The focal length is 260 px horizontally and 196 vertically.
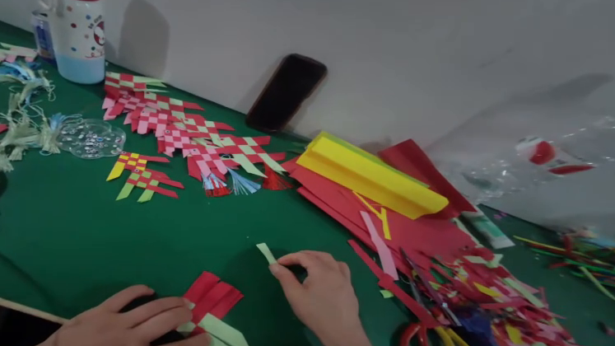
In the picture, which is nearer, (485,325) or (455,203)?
(485,325)

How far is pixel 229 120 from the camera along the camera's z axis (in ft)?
1.784

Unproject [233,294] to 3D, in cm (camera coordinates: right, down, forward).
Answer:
(-7.5, 18.3, 27.0)

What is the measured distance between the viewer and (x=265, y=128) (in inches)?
22.43

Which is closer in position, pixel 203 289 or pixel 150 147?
pixel 203 289

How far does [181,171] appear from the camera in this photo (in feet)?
1.220

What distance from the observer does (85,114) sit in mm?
346

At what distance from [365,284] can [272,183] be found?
0.798ft

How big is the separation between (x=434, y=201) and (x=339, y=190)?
0.515 ft

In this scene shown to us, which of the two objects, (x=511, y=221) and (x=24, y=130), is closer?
(x=24, y=130)

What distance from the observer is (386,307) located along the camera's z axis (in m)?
0.401

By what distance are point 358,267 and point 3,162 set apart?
0.538 metres

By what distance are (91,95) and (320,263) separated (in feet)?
1.682

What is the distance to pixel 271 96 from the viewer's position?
538 mm

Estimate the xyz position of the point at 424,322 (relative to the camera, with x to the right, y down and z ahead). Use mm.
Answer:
(153, 272, 411)

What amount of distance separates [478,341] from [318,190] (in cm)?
34.5

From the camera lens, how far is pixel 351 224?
1.613 ft

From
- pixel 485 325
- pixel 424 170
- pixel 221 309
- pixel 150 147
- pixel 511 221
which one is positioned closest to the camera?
pixel 221 309

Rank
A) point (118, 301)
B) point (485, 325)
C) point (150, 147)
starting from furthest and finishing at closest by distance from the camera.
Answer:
1. point (485, 325)
2. point (150, 147)
3. point (118, 301)

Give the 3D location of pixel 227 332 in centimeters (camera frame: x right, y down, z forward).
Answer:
(-7.3, 21.9, 23.6)

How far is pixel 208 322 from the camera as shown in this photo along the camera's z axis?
0.767ft

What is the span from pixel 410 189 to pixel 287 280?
1.116 ft

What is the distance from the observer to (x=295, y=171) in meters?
0.516
